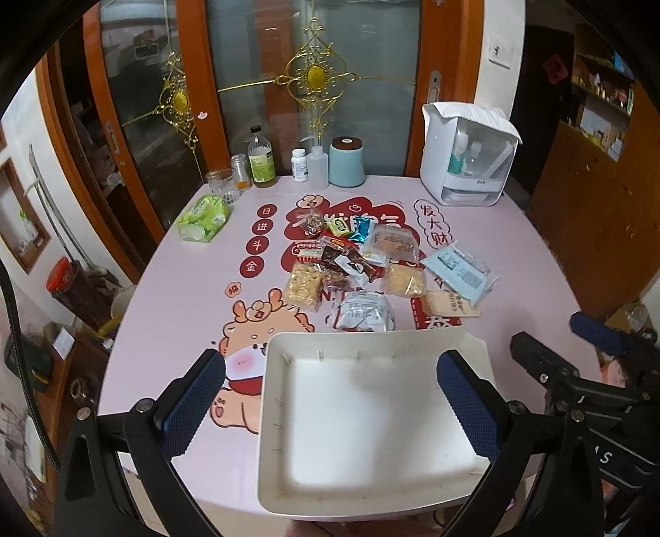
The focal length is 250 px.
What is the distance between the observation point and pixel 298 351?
37.4cm

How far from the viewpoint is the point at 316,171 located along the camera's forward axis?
0.679 metres

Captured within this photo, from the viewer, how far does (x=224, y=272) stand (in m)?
0.520

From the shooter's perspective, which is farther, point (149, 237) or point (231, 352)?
point (149, 237)

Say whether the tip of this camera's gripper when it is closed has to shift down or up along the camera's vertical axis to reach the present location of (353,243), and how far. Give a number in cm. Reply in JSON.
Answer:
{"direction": "up", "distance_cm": 11.1}

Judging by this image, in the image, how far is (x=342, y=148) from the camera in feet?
2.067

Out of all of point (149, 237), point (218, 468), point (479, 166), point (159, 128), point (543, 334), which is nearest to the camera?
point (218, 468)

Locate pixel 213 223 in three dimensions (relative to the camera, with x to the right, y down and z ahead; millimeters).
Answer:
(-293, -144, 594)

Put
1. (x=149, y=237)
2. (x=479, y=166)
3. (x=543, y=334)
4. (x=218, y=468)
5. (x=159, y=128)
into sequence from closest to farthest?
(x=218, y=468)
(x=543, y=334)
(x=479, y=166)
(x=159, y=128)
(x=149, y=237)

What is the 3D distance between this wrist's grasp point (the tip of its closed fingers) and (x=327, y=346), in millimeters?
240

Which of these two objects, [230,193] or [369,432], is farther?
[230,193]

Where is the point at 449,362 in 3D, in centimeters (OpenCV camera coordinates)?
(5.3, 3.6, 9.7)

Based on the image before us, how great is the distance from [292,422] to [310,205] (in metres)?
0.526

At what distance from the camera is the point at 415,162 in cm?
74.6

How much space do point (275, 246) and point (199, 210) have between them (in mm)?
241

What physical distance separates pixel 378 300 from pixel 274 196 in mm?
460

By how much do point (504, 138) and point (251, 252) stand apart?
0.744 metres

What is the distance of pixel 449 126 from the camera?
0.487 metres

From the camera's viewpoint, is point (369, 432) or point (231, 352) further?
point (231, 352)

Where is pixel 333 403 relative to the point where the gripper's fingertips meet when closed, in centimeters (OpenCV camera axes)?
(0.8, 15.2, 22.1)

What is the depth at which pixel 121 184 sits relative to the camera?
3.056 ft

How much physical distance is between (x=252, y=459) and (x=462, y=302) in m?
0.457

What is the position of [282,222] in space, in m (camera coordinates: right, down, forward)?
(-0.115, -0.143, 0.619)

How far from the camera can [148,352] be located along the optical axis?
1.297 feet

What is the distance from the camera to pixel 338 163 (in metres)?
0.660

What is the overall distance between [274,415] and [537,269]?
27.57 inches

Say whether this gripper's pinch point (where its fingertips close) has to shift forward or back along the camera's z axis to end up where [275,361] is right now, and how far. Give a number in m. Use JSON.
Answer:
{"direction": "forward", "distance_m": 0.209}
